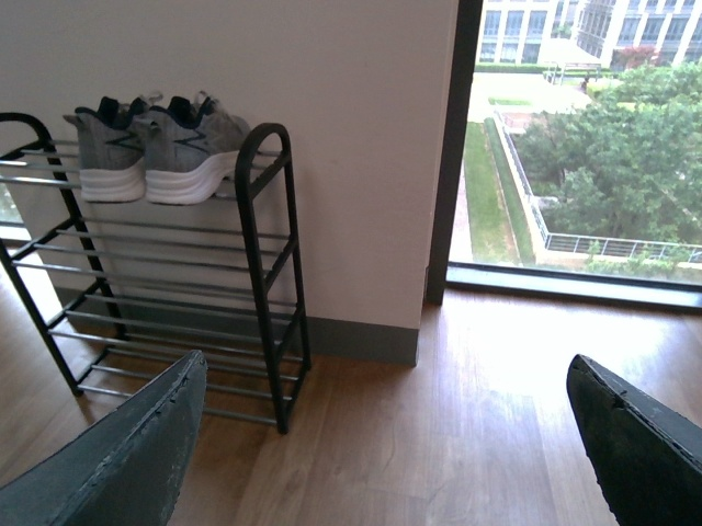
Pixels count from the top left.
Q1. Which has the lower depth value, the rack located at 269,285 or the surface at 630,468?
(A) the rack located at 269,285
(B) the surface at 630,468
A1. (B) the surface at 630,468

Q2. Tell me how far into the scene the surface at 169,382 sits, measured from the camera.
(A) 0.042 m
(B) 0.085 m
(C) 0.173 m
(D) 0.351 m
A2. (B) 0.085 m

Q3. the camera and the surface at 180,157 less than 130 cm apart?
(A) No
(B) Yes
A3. (B) Yes

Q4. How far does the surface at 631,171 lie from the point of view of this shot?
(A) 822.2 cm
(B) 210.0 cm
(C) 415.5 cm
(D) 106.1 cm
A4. (D) 106.1 cm

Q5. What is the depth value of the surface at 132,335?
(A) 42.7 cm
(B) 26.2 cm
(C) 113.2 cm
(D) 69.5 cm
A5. (C) 113.2 cm

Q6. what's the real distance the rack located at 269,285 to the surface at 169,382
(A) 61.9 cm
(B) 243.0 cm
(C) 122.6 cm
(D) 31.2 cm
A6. (A) 61.9 cm

